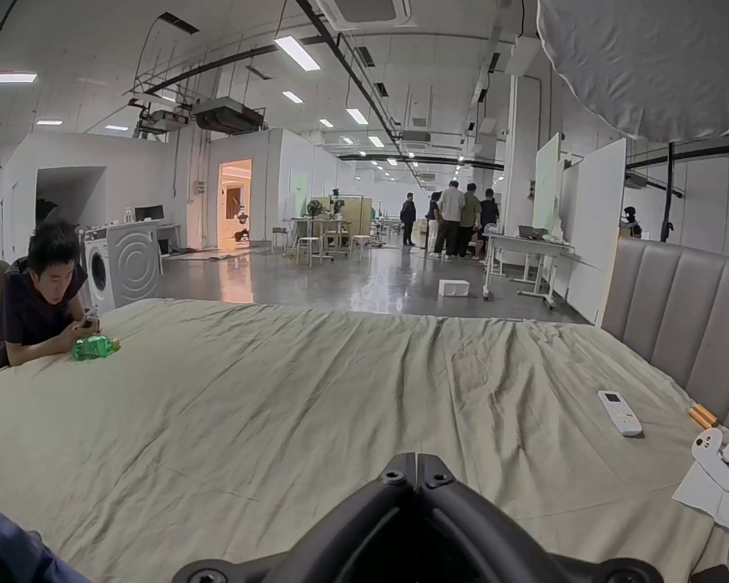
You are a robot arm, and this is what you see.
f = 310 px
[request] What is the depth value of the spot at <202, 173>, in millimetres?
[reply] Approx. 7044 mm.
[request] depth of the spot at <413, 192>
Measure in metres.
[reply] Approx. 7.294 m.
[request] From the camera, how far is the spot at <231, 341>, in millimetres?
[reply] Approx. 769 mm.
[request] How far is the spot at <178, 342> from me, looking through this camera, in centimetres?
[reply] Approx. 75.6 cm.
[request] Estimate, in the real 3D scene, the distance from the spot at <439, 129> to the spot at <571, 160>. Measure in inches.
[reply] Approx. 179.3 in.
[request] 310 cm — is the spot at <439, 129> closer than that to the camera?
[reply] No.
